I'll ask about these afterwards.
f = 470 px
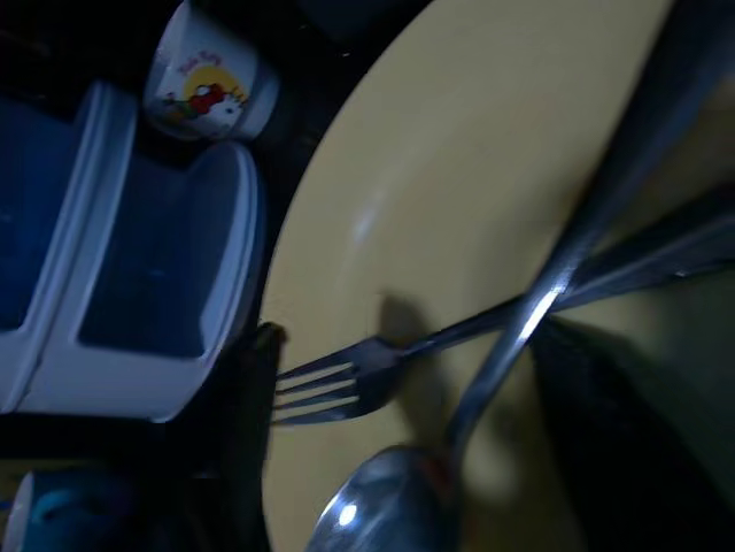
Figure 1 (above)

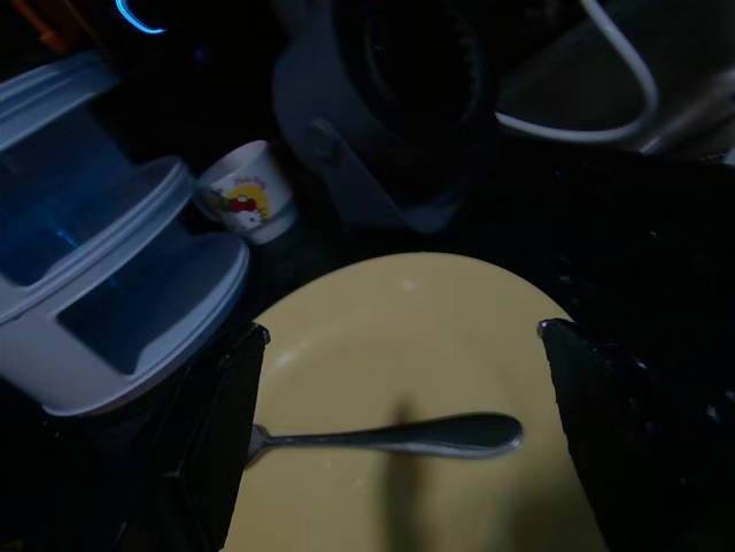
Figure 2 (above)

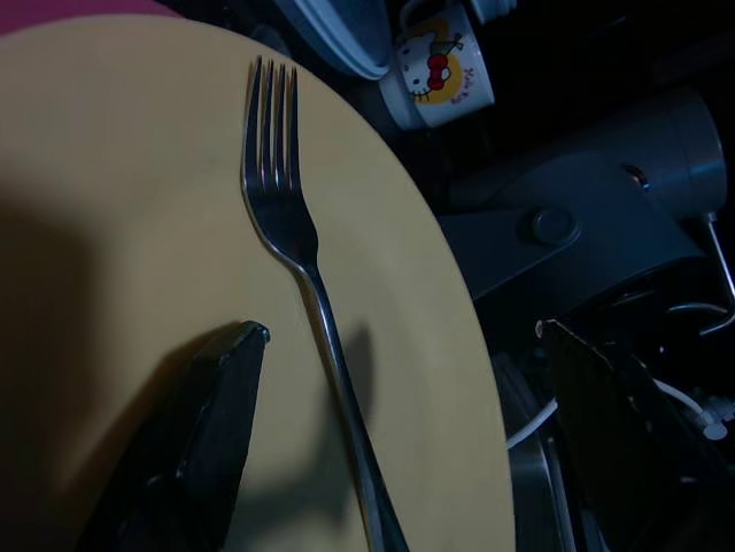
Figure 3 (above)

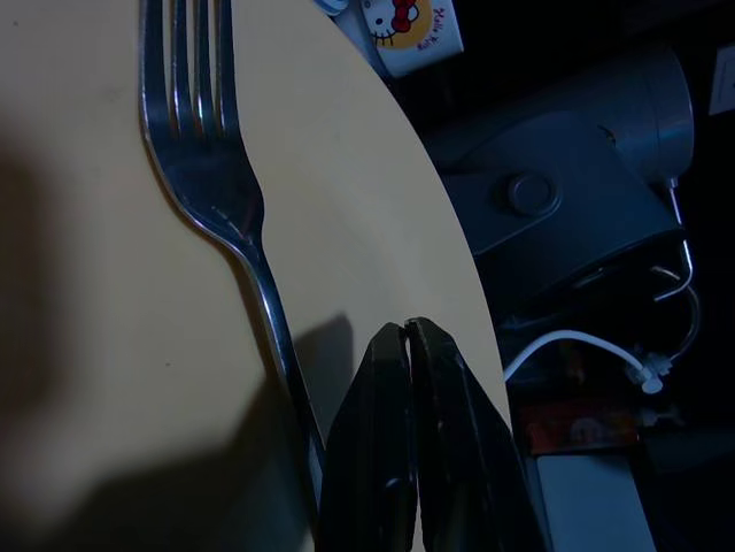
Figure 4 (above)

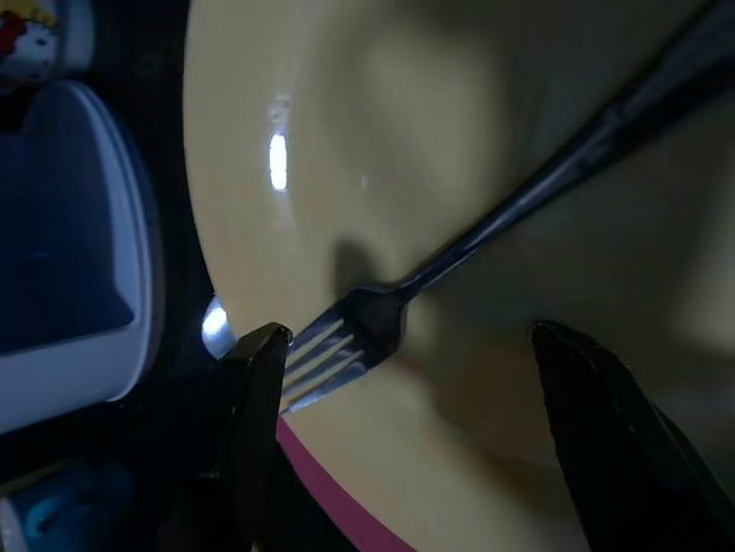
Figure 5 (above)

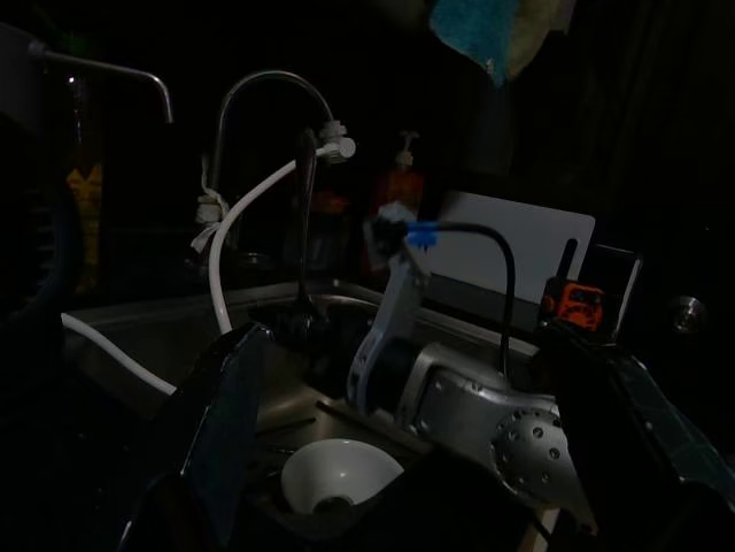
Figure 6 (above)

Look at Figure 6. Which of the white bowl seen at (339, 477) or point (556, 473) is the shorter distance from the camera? point (556, 473)
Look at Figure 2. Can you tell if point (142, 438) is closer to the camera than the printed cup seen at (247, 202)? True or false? true
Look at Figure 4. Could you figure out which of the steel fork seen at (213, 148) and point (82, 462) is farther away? steel fork seen at (213, 148)
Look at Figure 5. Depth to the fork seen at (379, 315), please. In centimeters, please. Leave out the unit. 11.8
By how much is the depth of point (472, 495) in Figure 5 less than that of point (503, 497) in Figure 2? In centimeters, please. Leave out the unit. 6.4
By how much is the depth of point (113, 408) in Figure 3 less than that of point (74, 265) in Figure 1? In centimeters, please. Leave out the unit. 17.7
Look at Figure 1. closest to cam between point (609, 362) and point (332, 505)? point (609, 362)
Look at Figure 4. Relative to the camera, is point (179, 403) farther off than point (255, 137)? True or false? false
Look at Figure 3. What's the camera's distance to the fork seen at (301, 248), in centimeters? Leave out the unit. 12.8
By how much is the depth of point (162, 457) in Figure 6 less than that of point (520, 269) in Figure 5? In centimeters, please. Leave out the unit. 3.8
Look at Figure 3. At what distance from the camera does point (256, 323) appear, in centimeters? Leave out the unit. 10.3
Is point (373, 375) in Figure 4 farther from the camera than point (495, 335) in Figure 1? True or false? false
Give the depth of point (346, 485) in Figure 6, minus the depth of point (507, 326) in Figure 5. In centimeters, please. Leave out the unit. 48.4
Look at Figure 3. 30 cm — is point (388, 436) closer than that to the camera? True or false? true
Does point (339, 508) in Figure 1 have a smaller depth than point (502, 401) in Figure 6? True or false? true
